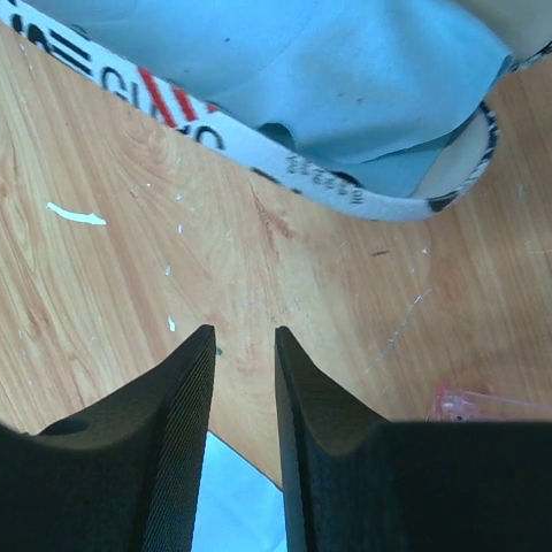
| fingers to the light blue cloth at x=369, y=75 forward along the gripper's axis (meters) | 0.027 |
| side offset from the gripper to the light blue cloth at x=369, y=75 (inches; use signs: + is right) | 1.2 |
